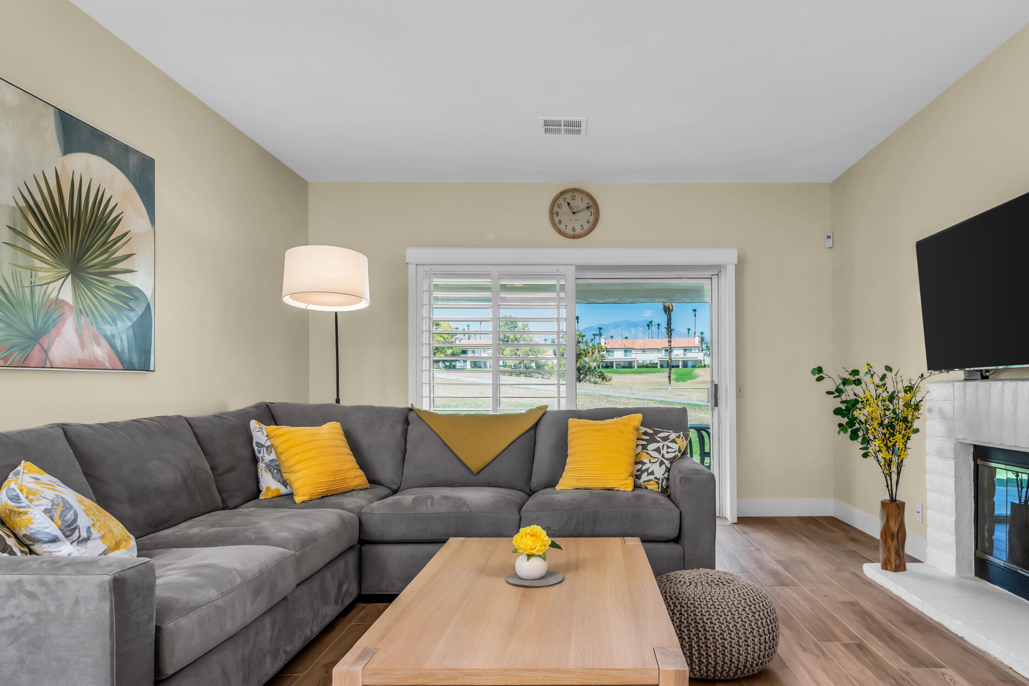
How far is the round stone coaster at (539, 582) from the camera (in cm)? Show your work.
Edge pixels: (506, 581), (563, 577)
Physical size ≈ 17.7 cm
Size in pixels = sqrt((563 - 506)^2 + (581 - 577)^2) = 57 px
Focal length ≈ 670 px
Distance = focal length * physical size / size in pixels = 670 * 17.7 / 57 = 208.1 cm
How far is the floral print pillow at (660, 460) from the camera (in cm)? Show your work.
Edge pixels: (675, 431), (666, 495)
Physical size ≈ 33.7 cm
Size in pixels = sqrt((675 - 666)^2 + (495 - 431)^2) = 65 px
Distance = focal length * physical size / size in pixels = 670 * 33.7 / 65 = 347.4 cm
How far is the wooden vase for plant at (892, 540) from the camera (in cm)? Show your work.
Edge pixels: (892, 500), (892, 572)
Physical size ≈ 36.7 cm
Size in pixels = 572 - 500 = 72 px
Distance = focal length * physical size / size in pixels = 670 * 36.7 / 72 = 341.5 cm
